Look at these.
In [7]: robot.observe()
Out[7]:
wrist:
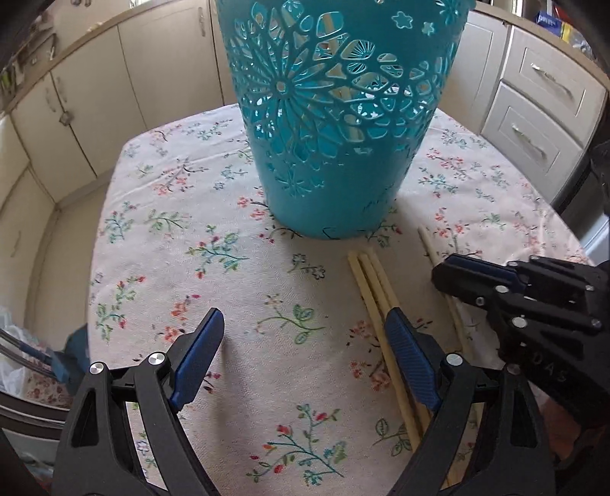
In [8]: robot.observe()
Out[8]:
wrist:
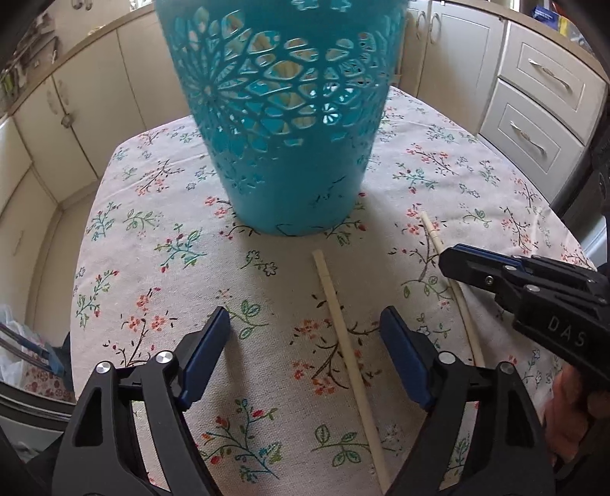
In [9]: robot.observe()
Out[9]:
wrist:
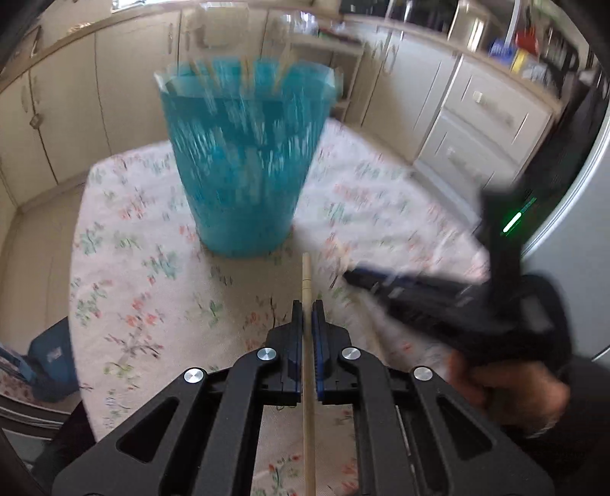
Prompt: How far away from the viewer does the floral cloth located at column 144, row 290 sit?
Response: 6.9 inches

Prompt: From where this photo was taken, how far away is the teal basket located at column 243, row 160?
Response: 5.1 inches

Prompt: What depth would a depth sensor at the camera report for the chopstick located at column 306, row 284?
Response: 5.7 inches

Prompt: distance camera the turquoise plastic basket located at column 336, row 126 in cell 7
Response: 3.3 inches

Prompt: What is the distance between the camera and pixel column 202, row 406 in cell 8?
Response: 3.7 inches

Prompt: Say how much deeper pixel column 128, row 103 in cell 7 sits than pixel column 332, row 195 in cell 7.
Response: 20.6 inches

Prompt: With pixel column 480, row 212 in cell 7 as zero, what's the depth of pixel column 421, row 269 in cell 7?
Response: -1.2 inches

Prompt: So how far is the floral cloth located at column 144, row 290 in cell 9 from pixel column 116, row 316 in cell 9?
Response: 1.5 inches

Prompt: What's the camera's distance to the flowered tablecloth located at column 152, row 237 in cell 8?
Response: 6.2 inches

